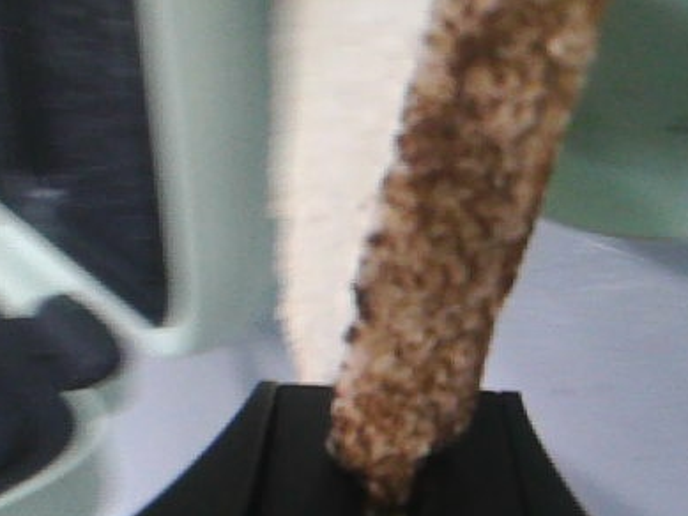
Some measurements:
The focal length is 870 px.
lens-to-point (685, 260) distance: 0.189 m
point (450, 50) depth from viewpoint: 0.077 m
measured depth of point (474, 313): 0.087 m
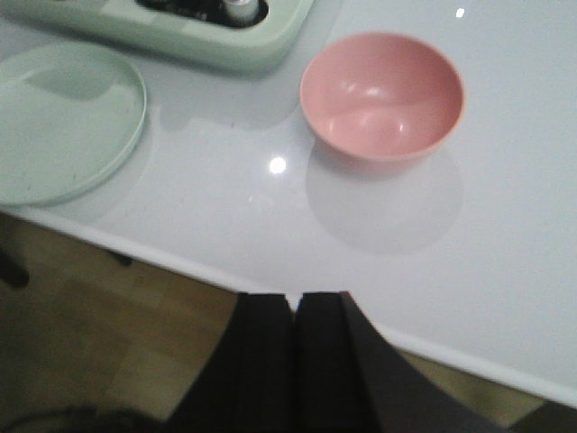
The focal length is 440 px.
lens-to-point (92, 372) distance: 1.076 m
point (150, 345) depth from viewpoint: 1.097 m
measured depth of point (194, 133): 0.428 m
